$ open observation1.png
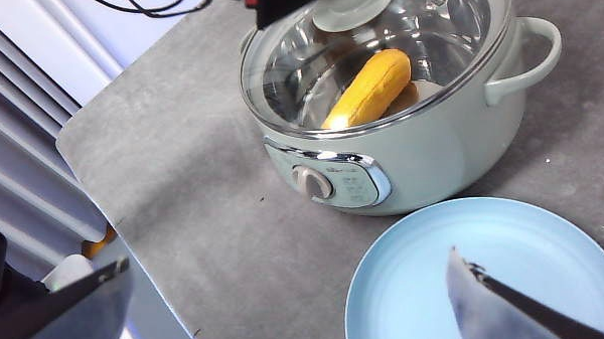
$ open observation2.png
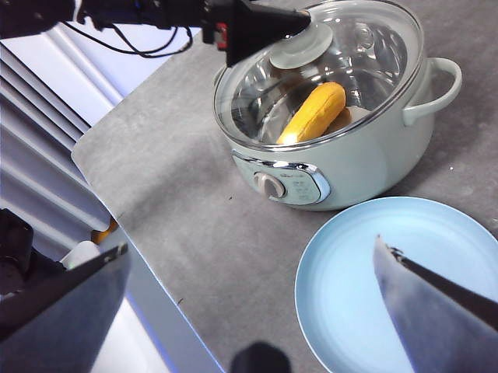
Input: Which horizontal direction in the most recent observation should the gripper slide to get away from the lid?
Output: left
